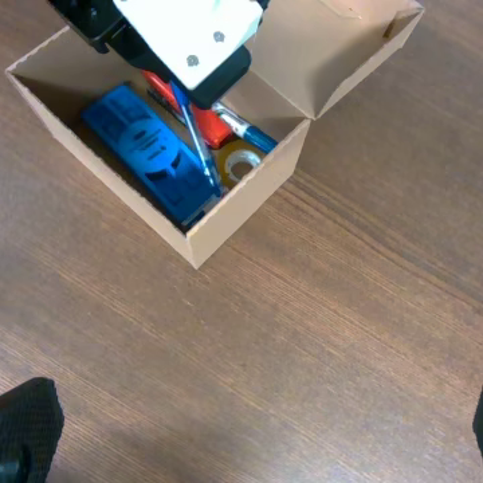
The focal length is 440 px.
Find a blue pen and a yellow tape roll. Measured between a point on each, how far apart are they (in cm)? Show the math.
Blue pen: pixel (207, 158), depth ≈ 39.2 cm
Yellow tape roll: pixel (239, 156), depth ≈ 41.6 cm
Offset across the image ≈ 2.8 cm
Depth offset = 41.6 − 39.2 = 2.4 cm
Straight-line distance = √(offset across the image² + depth offset²) = √(2.8² + 2.4²) = 3.7 cm
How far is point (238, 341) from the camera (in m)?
0.38
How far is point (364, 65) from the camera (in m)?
0.36
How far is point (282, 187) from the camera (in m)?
0.43
